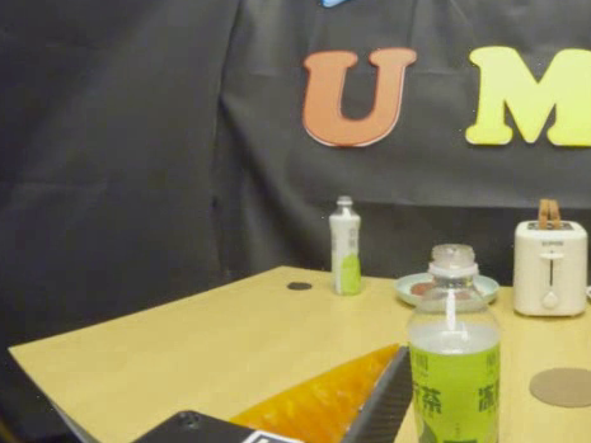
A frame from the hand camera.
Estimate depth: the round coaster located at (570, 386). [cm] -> 33.3
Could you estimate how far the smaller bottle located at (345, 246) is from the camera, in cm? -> 78.3
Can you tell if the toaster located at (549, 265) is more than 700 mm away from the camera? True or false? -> False
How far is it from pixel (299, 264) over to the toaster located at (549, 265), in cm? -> 67.1
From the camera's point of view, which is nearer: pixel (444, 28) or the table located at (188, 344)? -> table located at (188, 344)
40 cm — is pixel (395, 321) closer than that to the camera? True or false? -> False
